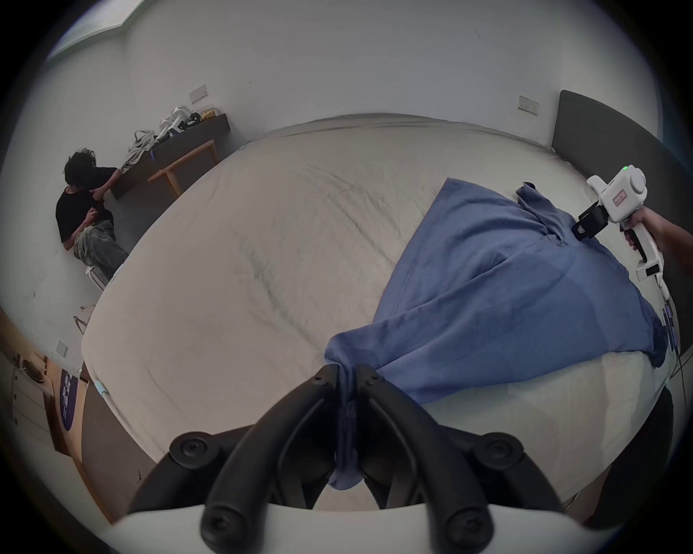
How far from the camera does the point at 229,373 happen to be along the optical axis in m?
0.181

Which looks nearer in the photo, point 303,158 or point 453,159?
point 453,159

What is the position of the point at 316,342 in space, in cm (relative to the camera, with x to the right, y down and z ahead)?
(-3.0, 6.5, 19.7)

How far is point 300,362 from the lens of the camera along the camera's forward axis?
185 millimetres

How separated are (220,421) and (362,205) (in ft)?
1.189

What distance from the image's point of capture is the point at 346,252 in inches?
10.57

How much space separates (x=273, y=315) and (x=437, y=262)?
0.660 feet

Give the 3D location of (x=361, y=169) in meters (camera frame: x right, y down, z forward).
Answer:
(0.035, -0.256, 0.439)

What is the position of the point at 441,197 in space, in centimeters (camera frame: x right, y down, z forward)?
(17.0, -14.4, 32.4)

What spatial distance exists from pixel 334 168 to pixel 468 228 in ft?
1.156

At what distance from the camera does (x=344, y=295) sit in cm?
22.7

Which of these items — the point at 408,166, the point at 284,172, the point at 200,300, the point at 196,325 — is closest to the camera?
the point at 196,325

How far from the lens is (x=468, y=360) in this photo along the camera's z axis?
0.133m

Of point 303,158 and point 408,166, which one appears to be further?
point 303,158

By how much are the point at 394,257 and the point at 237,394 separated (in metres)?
0.240

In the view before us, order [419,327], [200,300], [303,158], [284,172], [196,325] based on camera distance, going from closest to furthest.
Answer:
[419,327] < [196,325] < [200,300] < [284,172] < [303,158]

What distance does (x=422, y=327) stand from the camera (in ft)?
0.536

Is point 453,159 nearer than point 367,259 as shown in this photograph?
No

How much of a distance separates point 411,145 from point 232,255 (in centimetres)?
60.0

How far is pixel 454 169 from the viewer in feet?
1.363

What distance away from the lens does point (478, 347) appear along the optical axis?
0.135 metres

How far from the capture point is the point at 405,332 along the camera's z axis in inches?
6.50

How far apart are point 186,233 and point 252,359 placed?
0.380m
